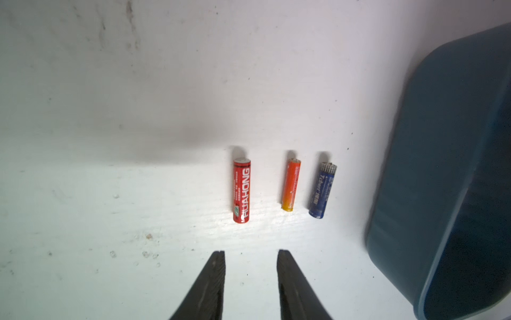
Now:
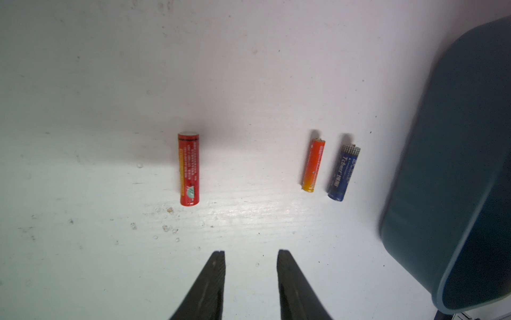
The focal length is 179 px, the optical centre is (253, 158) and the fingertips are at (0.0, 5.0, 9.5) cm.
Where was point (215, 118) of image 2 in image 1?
[190, 145]
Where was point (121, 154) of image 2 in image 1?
[97, 186]
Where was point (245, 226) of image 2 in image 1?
[227, 247]
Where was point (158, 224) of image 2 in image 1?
[137, 250]
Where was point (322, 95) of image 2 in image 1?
[296, 117]
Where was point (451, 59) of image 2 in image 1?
[421, 76]
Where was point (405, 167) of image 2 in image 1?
[385, 181]
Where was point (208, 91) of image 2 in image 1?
[180, 121]
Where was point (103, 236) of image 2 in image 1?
[82, 265]
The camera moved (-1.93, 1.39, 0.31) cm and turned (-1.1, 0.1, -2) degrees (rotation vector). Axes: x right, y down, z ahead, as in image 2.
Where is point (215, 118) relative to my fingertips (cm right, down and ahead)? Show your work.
Same point in image 1: (190, 145)
Lens distortion: small
Without the rotation = (190, 145) rotated by (1.1, -0.1, 2) degrees = (190, 139)
Parallax in x = 190 - 215 = -25 px
Pixels from centre = 190 - 253 = -63 px
Depth = (focal length * move right - pixels from centre * move ahead) / parallax = (179 * (-1.93) - (-63) * 0.31) / (-25) = (-345.47 - (-19.53)) / (-25) = -325.94 / (-25) = 13.0 cm
Right of the camera ~ -2.7 cm
Down from the camera ~ -2.7 cm
From the fingertips = (right, down, depth) - fingertips = (-2.7, -2.7, 13.0) - (0.0, 5.0, 9.5) = (-2.7, -7.7, 3.5) cm
Would the fingertips close on that exact spot? no
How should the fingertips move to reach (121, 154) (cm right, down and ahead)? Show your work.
Same point in image 1: (97, 186)
Lens distortion: small
Without the rotation = (97, 186) rotated by (1.1, -0.1, 2) degrees = (96, 177)
Parallax in x = 96 - 121 = -25 px
Pixels from centre = 96 - 253 = -157 px
Depth = (focal length * move right - pixels from centre * move ahead) / parallax = (179 * (-1.93) - (-157) * 0.31) / (-25) = (-345.47 - (-48.67)) / (-25) = -296.8 / (-25) = 11.9 cm
Right of the camera = (x - centre x) * depth / focal length = (121 - 253) * 11.9 / 179 = -8.8 cm
Down from the camera = (y - centre y) * depth / focal length = (154 - 158) * 11.9 / 179 = -0.3 cm
From the fingertips = (right, down, depth) - fingertips = (-8.8, -0.3, 11.9) - (0.0, 5.0, 9.5) = (-8.8, -5.3, 2.4) cm
Would the fingertips close on that exact spot? no
